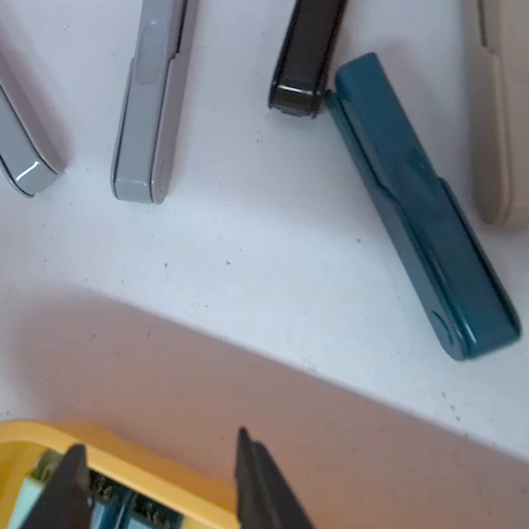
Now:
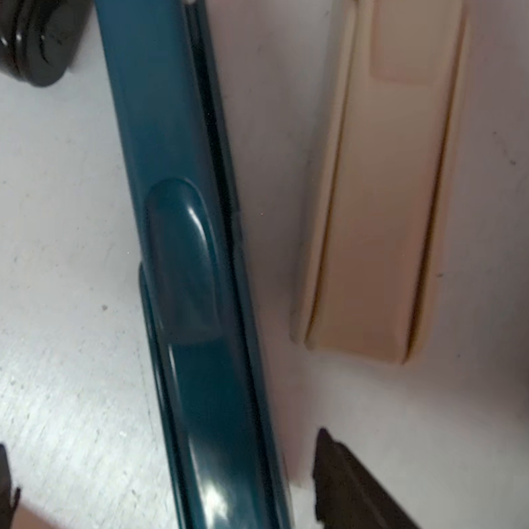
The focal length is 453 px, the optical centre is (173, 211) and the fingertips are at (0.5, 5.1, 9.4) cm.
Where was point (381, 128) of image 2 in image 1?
[523, 102]
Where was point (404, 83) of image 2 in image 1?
out of view
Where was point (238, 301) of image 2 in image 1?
[453, 203]
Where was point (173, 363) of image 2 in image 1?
[427, 230]
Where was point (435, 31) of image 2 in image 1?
out of view
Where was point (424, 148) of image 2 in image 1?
out of view
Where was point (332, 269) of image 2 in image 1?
[515, 172]
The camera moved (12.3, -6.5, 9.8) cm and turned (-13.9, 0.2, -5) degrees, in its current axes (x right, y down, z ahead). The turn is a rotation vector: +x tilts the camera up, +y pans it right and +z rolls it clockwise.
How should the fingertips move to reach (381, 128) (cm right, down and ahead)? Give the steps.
Match in image 1: (523, 102)
Lens distortion: small
Corrected for the turn = (523, 102) rotated by (13.9, -0.2, 5) degrees = (564, 12)
Parallax in x = 564 - 381 = 183 px
Pixels from centre = 564 - 173 = 391 px
Depth = (focal length * move right - pixels from centre * move ahead) / parallax = (453 * 12.3 - 391 * 9.8) / 183 = (5571.9 - 3831.8) / 183 = 1740.1 / 183 = 9.5 cm
Right of the camera = (x - centre x) * depth / focal length = (381 - 173) * 9.5 / 453 = 4.4 cm
Down from the camera = (y - centre y) * depth / focal length = (128 - 211) * 9.5 / 453 = -1.7 cm
Offset = (right, down, depth) - fingertips = (4.4, -1.7, 9.5) - (0.5, 5.1, 9.4) = (3.9, -6.8, 0.1) cm
Between the fingers? no
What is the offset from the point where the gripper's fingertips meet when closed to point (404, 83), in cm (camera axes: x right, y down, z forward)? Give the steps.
Match in image 1: out of view, so can't triangulate
Depth ~ 9.4 cm
Right of the camera = (x - centre x) * depth / focal length = (404 - 173) * 9.4 / 453 = 4.8 cm
Down from the camera = (y - centre y) * depth / focal length = (83 - 211) * 9.4 / 453 = -2.7 cm
Offset = (right, down, depth) - fingertips = (4.8, -2.7, 9.4) - (0.5, 5.1, 9.4) = (4.3, -7.8, 0.0) cm
Between the fingers? no
